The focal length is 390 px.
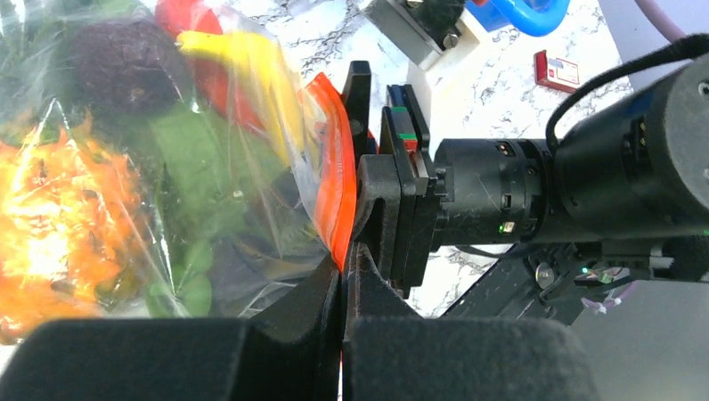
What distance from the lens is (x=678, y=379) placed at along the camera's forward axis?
1.806 feet

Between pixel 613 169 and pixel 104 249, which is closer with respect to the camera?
pixel 613 169

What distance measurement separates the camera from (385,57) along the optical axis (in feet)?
1.19

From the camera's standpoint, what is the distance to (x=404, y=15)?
0.14 m

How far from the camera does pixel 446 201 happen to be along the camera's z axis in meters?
0.18

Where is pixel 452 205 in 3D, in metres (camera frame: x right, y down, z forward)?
(0.046, 0.002, 0.177)

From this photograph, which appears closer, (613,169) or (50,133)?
(613,169)

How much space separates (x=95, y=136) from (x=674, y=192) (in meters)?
0.25

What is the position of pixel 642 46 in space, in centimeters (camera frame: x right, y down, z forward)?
(44.0, -23.5, 57.0)

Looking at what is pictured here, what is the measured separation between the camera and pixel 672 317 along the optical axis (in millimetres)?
558

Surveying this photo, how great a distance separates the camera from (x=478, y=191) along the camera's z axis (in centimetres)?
17.8

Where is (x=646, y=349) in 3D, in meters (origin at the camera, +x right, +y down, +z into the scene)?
(0.406, 0.208, 0.517)

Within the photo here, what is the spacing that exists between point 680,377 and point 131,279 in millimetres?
734

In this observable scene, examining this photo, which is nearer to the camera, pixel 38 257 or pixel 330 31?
pixel 38 257

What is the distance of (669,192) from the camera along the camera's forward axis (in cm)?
11.6

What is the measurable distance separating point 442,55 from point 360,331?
135 mm

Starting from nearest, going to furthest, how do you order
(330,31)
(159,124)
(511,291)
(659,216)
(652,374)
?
(659,216), (159,124), (330,31), (511,291), (652,374)

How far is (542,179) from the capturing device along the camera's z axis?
180mm

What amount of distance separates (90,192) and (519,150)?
215 mm

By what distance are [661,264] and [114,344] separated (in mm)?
249

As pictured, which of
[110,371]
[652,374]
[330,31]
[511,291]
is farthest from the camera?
[652,374]

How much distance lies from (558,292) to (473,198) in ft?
1.09

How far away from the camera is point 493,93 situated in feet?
1.40
